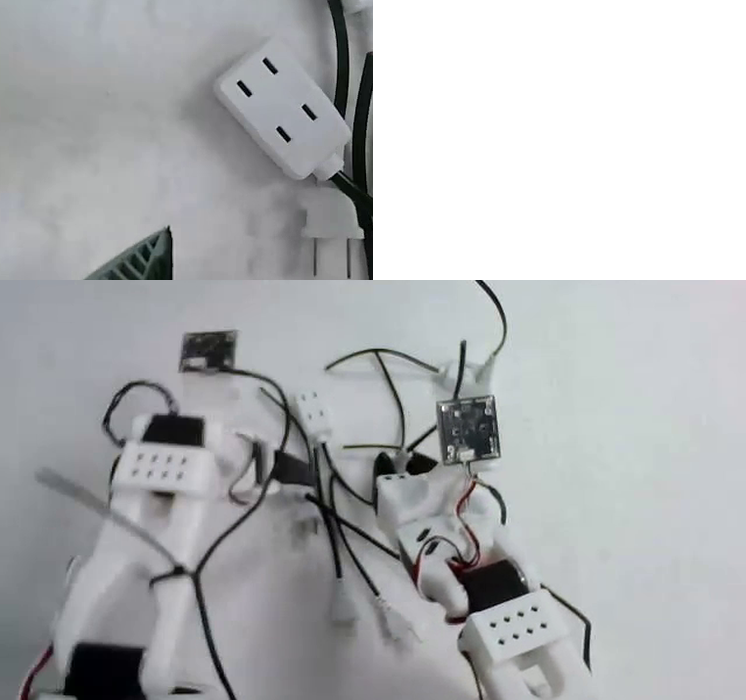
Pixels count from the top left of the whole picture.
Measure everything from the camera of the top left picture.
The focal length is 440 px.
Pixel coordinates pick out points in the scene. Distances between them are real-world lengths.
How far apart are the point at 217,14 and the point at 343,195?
9.1cm

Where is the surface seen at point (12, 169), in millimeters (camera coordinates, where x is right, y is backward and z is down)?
(-72, -185, 12)

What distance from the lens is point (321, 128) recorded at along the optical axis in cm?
16.0

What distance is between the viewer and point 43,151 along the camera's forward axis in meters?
0.185

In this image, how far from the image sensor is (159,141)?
0.606ft

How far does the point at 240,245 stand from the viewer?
0.617 ft

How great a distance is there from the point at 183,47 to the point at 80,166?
65 mm

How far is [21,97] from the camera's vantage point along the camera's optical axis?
0.183 meters

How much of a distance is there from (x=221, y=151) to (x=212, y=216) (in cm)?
2.8

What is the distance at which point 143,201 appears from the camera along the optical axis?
7.34 inches

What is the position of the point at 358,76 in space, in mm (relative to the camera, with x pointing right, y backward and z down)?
(71, -184, -26)

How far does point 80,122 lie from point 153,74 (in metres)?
0.036

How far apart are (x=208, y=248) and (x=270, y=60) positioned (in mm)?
82

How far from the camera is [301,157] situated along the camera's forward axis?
0.165 metres

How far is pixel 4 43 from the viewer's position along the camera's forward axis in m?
0.182

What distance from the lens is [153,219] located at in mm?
187

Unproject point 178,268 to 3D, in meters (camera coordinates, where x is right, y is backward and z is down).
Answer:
(-0.003, -0.189, 0.056)
